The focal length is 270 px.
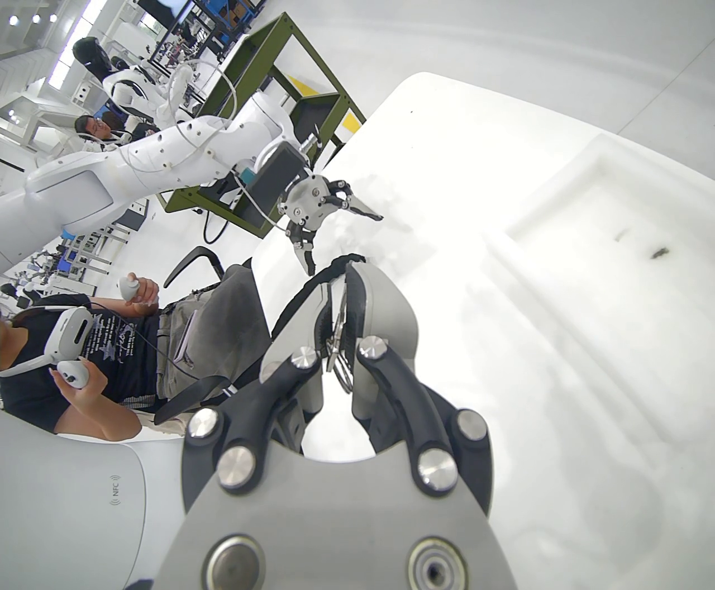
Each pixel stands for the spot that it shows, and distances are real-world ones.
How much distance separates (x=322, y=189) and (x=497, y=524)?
0.436 metres

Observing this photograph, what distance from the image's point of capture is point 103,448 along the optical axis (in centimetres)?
35.8

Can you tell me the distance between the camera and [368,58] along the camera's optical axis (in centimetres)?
185.2

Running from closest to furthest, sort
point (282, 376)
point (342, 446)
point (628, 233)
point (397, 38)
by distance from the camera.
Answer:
point (282, 376), point (628, 233), point (342, 446), point (397, 38)

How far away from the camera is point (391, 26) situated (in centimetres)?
182.2

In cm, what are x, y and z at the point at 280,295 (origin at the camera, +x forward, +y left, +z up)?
(58.8, 14.5, -2.1)

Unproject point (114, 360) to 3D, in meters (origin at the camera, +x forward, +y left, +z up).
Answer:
(0.721, 0.645, -0.208)

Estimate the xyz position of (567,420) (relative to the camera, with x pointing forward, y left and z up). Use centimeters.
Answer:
(24.5, -21.8, -13.2)

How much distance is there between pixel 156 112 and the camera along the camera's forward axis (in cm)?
166.3

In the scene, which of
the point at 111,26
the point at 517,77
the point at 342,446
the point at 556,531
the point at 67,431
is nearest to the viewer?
the point at 556,531

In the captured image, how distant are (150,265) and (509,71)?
3.866 m

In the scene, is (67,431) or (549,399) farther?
(67,431)

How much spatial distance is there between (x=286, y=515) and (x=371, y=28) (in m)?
2.872

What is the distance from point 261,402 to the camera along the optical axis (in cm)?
7.5

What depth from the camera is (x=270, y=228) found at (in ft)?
3.406

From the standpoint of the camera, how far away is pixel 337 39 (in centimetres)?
229.8

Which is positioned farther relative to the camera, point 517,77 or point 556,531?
point 517,77

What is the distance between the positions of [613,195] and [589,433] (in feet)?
0.806

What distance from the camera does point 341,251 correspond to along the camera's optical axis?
0.517 m

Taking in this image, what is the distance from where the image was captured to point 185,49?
3.307 metres

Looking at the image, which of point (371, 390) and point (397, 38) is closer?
point (371, 390)

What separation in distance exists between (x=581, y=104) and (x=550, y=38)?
1.492 feet

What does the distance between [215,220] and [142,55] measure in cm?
295.0
